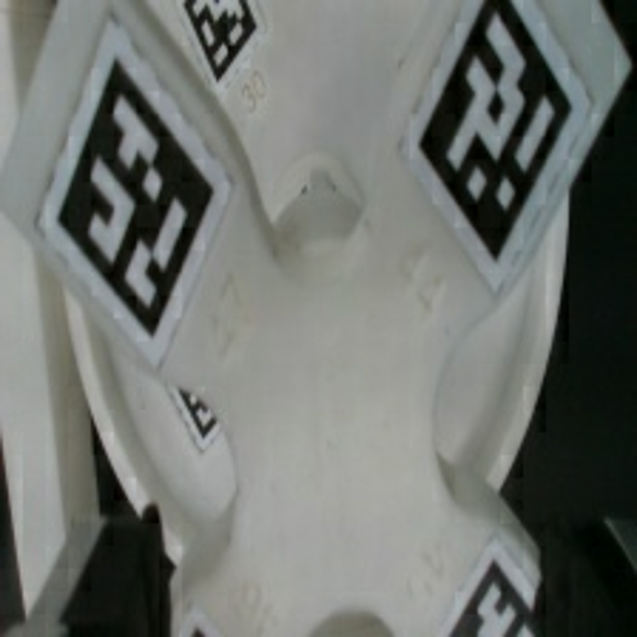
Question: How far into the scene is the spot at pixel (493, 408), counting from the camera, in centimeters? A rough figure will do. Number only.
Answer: 21

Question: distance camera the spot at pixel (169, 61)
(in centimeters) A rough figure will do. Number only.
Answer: 7

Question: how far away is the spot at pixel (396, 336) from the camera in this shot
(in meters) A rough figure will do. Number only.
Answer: 0.09

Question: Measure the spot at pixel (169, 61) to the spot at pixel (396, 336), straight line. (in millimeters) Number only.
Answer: 50

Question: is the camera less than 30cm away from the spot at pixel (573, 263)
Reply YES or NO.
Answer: YES

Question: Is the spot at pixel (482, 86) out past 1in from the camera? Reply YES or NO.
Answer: YES

